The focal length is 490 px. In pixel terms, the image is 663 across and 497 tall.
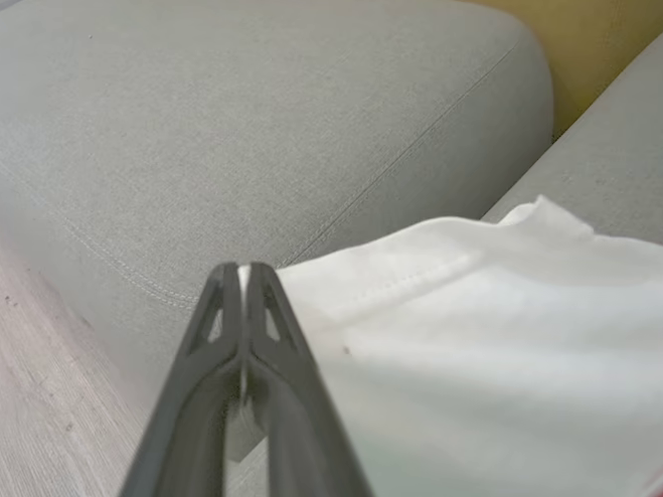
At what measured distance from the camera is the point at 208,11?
706 millimetres

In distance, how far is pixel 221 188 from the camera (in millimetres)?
424

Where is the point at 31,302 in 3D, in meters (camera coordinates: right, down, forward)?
(-0.563, 0.103, 0.843)

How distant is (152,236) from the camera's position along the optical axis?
405 millimetres

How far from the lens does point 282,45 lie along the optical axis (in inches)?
22.96

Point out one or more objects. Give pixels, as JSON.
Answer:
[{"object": "white sleeve", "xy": [500, 377]}]

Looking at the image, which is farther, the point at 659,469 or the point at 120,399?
the point at 120,399

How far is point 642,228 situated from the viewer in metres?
0.322

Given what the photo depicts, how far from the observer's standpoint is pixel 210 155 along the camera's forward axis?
453 mm

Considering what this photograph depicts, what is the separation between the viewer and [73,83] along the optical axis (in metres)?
0.605

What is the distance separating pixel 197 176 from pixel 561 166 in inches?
11.64

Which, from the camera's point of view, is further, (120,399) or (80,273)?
(120,399)

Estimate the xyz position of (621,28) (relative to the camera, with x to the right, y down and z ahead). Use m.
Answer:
(0.332, -0.256, 0.621)

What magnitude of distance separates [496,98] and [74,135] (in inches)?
18.09

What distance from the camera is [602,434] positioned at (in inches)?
8.87

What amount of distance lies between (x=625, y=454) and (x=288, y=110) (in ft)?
1.247

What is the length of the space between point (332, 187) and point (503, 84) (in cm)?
24.4

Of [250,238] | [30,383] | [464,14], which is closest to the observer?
[250,238]
